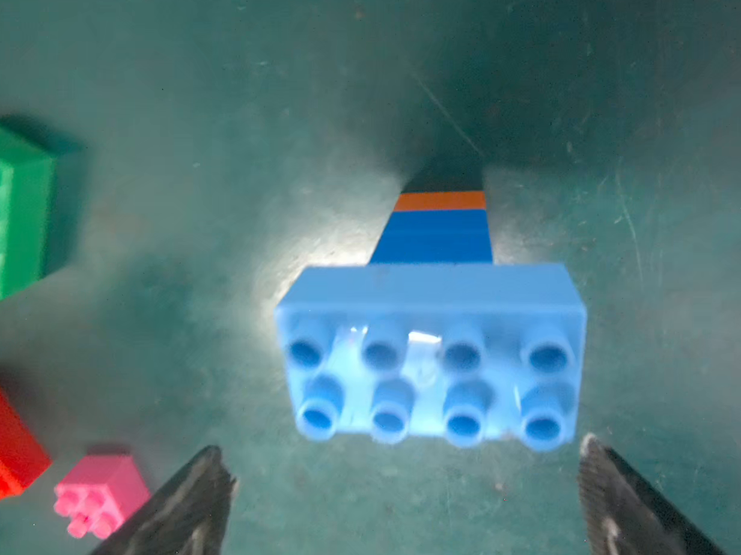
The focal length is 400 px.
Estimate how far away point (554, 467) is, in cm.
19.3
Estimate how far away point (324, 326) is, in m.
0.088
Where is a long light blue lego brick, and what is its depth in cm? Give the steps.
Position in the image: (443, 351)
Opposite edges: (285, 357), (582, 357)
Size in the image = 582 - 285 = 297 px
Actual size ≈ 6.1 cm
Distance = focal length · actual size / size in the image = 400 · 6.1 / 297 = 8.2 cm
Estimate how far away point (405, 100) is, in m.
0.146
